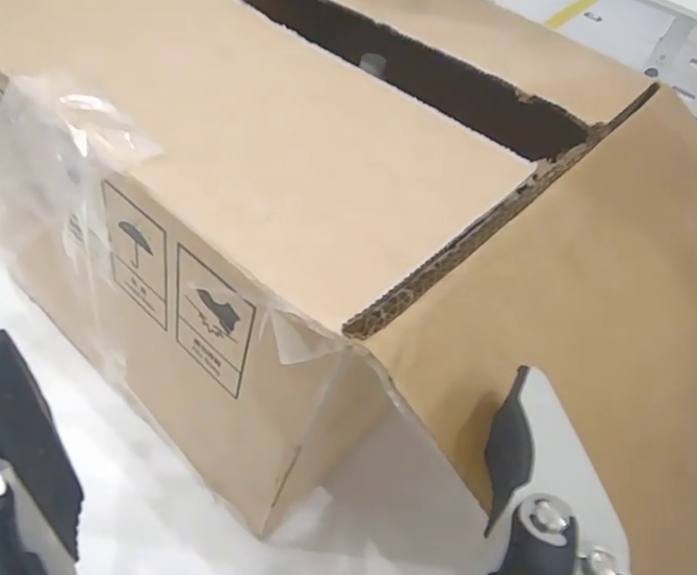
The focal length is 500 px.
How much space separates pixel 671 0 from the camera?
1.285 metres

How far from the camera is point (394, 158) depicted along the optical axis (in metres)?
0.178

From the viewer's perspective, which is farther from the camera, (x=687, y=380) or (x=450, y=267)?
(x=687, y=380)

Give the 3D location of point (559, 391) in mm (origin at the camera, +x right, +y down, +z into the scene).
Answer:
(62, 31, 156)

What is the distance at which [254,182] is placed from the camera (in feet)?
0.501

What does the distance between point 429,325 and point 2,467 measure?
10.5 cm

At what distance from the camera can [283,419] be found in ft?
0.500

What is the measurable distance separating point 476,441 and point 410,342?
0.031m

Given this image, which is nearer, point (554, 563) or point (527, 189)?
point (554, 563)

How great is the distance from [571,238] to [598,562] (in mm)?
131

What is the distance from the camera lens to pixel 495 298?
15.7 centimetres

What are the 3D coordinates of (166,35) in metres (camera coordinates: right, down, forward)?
(-0.073, -0.102, 0.201)

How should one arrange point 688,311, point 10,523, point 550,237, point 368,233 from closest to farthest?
1. point 10,523
2. point 368,233
3. point 550,237
4. point 688,311

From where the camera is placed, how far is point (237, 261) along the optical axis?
0.427ft

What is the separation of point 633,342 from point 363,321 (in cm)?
11.1

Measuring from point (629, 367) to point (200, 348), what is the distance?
0.145m

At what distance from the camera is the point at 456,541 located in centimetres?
25.7

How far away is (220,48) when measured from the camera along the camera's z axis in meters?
0.202

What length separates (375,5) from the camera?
0.291 m

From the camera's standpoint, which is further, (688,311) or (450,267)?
(688,311)

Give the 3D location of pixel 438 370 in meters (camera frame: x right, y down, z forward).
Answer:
(0.023, 0.022, 0.134)

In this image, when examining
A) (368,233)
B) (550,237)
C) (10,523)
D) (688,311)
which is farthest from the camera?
(688,311)

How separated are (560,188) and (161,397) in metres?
0.182
